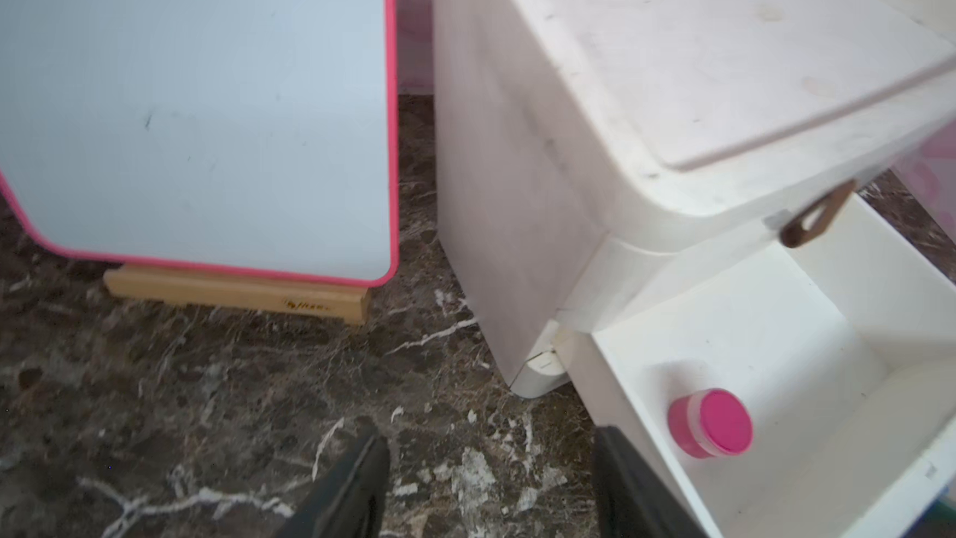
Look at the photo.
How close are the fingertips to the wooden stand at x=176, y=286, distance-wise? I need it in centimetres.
30 centimetres in a straight line.
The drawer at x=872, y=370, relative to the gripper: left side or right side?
I'd say right.
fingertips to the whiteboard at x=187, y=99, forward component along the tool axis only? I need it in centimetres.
Approximately 18 centimetres.
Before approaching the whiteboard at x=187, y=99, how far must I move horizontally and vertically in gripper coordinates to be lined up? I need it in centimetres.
In the end effector's frame, pointing the fingers straight at the whiteboard at x=187, y=99 calls for a shift of 19 centimetres to the left and 6 centimetres up.
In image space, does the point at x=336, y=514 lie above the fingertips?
No.
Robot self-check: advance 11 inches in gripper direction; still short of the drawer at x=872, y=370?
No
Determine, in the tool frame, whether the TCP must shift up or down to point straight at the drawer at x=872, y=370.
To aim directly at the drawer at x=872, y=370, the end effector must shift, in its own frame, down.
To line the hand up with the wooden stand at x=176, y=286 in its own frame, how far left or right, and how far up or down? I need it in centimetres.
It's 23 centimetres to the left and 7 centimetres down.
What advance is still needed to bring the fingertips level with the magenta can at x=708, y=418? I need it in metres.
0.08 metres along the approach axis.
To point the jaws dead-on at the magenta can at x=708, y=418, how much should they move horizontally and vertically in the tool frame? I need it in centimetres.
The in-plane displacement from the gripper axis to the magenta can at x=708, y=418 amounts to 13 centimetres to the right and 9 centimetres down.
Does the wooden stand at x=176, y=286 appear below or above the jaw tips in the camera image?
In the camera image, the wooden stand at x=176, y=286 is above the jaw tips.
